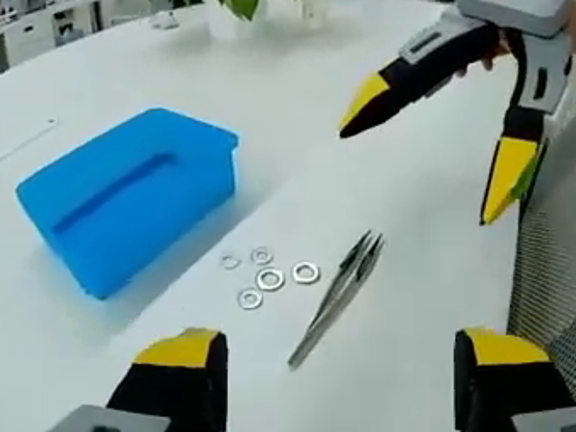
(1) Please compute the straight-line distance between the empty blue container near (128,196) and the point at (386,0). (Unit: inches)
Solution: 56.7 inches
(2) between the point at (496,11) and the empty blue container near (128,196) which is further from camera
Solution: The empty blue container near (128,196)
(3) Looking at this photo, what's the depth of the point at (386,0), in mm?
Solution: 1287 millimetres
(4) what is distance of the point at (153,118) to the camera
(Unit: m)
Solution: 0.328 metres
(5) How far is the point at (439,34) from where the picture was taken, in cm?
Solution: 19.4 centimetres
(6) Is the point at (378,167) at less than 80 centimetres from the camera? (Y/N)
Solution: Y
